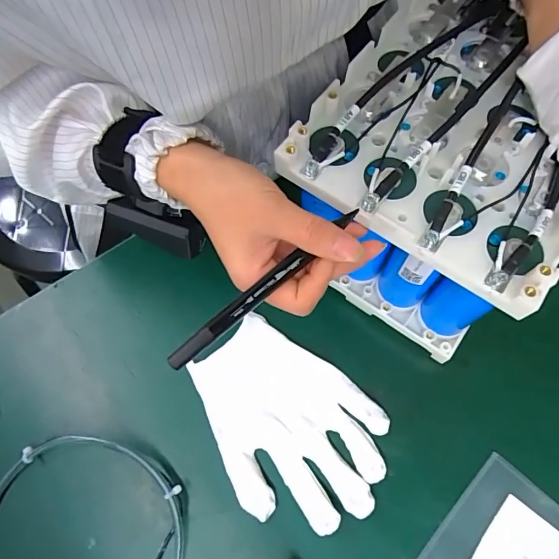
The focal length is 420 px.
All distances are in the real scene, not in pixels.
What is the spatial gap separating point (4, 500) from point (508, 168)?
437 mm

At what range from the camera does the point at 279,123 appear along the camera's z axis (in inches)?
13.76

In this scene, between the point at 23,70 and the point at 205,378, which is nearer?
the point at 23,70

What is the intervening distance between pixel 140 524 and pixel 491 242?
0.321m

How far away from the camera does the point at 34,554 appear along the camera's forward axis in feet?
1.042

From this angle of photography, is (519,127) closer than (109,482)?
Yes

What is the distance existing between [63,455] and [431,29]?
1.422 ft

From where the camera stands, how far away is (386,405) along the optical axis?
0.345m

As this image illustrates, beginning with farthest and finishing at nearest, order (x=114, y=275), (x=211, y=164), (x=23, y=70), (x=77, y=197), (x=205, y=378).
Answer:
(x=114, y=275) → (x=205, y=378) → (x=77, y=197) → (x=23, y=70) → (x=211, y=164)

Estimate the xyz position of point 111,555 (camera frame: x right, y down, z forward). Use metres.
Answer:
(-0.127, 0.209, 0.314)

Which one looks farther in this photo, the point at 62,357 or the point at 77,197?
the point at 62,357

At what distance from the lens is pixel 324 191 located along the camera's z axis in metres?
0.256

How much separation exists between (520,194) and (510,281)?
2.30 inches

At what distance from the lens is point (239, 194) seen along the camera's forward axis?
227 millimetres

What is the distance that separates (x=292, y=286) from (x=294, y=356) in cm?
14.0

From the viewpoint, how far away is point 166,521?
0.316 metres

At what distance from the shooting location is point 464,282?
0.231 m

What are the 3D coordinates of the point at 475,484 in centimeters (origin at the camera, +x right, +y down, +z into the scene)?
(15.3, 16.0, 31.4)

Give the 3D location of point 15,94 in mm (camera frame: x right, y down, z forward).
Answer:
(-158, -110, 257)

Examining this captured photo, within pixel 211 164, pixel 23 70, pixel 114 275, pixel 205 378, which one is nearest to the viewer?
pixel 211 164

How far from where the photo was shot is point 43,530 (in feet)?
1.059

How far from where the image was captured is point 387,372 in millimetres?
356

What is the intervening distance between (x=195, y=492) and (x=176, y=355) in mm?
175
